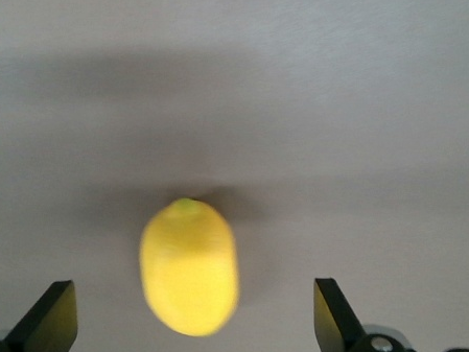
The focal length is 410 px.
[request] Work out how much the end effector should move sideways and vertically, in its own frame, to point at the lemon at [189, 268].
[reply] left by 0.3 in and down by 0.9 in
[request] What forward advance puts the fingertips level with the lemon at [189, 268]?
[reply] roughly 2.7 in
